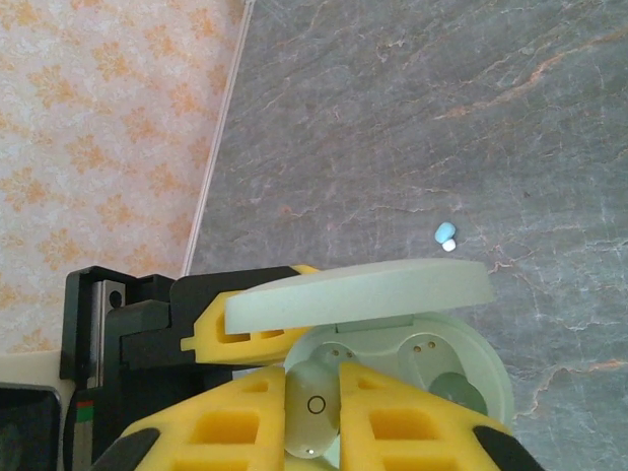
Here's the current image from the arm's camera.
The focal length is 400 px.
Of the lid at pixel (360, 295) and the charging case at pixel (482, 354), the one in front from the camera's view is the lid.
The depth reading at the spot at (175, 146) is 68.0 centimetres.
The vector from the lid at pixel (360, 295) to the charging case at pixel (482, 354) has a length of 4.1 centimetres.
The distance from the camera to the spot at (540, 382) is 31.8 centimetres.
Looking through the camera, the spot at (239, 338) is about 11.7 centimetres away.
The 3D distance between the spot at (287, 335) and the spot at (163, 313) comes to 3.7 centimetres.
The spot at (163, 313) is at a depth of 11.6 centimetres.
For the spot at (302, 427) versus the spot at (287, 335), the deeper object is the spot at (287, 335).
